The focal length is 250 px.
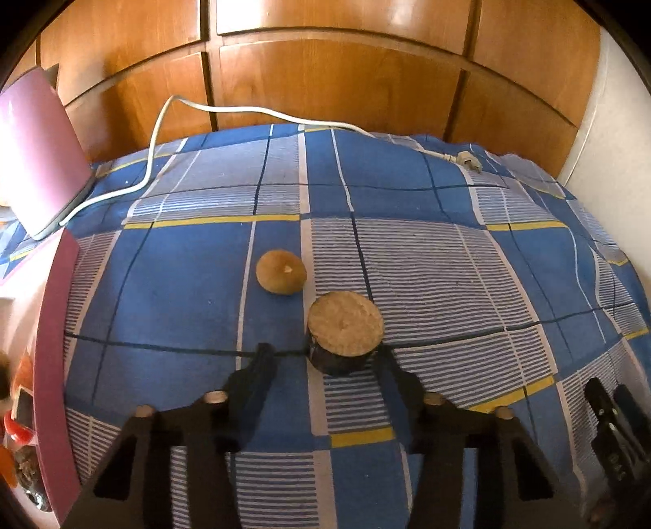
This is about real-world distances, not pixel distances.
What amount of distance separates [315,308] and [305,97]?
33.6 cm

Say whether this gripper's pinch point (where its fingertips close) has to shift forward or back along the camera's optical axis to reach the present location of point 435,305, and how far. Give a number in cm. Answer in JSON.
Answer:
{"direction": "forward", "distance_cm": 1.9}

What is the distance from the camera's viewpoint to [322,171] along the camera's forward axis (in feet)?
0.77

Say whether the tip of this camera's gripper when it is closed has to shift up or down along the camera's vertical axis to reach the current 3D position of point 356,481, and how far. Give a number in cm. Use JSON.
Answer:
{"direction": "down", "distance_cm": 5.4}

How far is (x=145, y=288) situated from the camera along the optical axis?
0.14m

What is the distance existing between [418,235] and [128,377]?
0.740 feet

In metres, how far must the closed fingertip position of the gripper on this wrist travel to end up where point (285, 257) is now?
0.05

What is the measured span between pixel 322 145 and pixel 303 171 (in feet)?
0.17

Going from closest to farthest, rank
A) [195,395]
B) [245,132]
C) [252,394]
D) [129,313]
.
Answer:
[252,394] < [195,395] < [129,313] < [245,132]

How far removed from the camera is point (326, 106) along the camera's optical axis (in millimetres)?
305

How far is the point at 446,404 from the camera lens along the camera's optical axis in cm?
7.2

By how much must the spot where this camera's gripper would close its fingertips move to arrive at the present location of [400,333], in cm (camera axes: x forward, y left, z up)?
(0.6, -4.5, 0.7)

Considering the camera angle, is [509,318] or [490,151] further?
[490,151]

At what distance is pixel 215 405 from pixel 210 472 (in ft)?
0.09

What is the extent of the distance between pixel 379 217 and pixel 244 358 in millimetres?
148

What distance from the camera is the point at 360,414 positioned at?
0.353 ft

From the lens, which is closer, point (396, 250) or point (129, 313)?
point (129, 313)

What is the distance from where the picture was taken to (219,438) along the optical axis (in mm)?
58

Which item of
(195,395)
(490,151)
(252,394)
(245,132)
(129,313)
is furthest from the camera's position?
(490,151)

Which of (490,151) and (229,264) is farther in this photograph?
(490,151)

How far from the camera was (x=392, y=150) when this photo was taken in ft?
0.77

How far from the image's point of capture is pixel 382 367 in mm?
100

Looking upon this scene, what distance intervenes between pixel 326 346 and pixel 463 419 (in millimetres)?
62

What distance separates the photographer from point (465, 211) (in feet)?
0.70

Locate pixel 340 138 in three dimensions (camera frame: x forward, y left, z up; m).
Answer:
(0.251, -0.020, 0.165)

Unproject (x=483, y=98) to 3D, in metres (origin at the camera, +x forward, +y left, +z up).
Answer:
(0.274, -0.277, 0.320)

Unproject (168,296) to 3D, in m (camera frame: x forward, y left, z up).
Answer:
(0.139, 0.100, -0.008)
